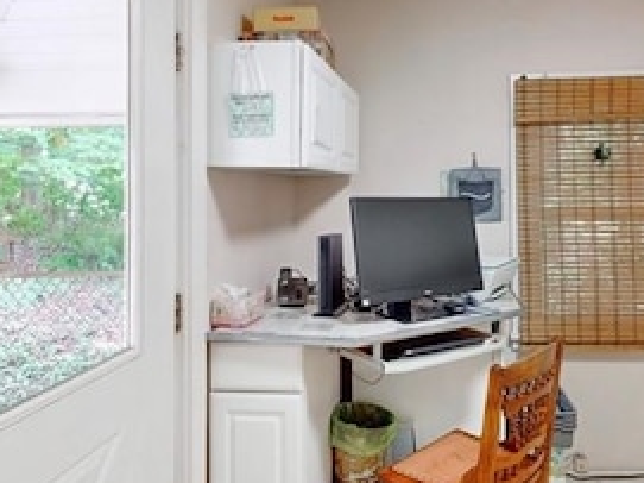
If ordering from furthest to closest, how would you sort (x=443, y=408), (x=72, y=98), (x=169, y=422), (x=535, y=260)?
(x=535, y=260), (x=443, y=408), (x=169, y=422), (x=72, y=98)

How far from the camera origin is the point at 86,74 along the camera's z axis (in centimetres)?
129

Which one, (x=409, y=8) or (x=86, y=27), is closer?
(x=86, y=27)

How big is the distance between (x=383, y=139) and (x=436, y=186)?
359 millimetres

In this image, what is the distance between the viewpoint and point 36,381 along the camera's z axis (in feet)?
3.92

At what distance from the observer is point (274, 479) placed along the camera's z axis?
1.78 metres

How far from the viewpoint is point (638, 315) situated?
250cm

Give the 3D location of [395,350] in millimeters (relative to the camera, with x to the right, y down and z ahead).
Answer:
(265, 360, 1885)

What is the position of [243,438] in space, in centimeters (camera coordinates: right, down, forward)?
(-22, 60, 180)

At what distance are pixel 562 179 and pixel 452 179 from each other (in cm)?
53

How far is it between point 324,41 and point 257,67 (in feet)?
1.63

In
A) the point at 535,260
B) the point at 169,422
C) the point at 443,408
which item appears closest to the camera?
the point at 169,422

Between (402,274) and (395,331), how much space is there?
25cm

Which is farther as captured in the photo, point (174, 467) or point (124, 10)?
point (174, 467)

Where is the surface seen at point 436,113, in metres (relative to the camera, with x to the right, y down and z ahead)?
(0.59, -0.66, 2.69)

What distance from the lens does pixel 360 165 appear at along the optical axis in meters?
2.78

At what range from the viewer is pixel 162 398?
162cm

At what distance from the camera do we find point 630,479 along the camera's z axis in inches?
101

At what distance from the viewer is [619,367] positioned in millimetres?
2585

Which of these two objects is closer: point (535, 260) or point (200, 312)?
point (200, 312)

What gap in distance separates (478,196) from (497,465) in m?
1.32

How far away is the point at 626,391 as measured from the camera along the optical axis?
258 cm

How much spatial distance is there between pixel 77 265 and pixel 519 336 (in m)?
2.03
